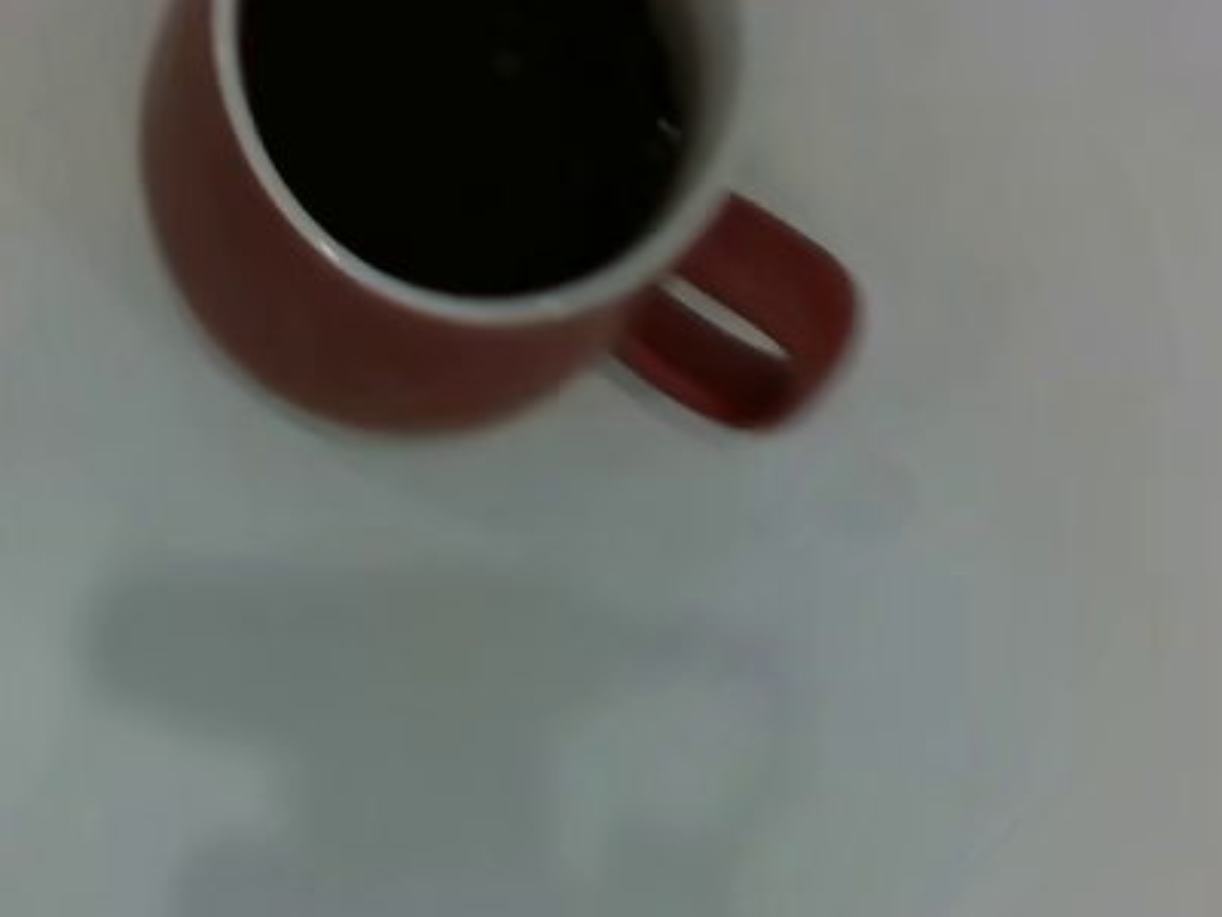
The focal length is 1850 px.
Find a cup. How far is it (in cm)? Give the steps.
Position in the image: (307, 328)
Opposite edges: (148, 210), (762, 210)
Apparent size = 762 − 148 = 614 px
Real size ≈ 11.1 cm
Depth = focal length × real size / apparent size = 1850 × 11.1 / 614 = 33.4 cm
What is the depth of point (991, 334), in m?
0.380
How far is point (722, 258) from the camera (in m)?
0.316
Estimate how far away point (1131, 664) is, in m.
0.387
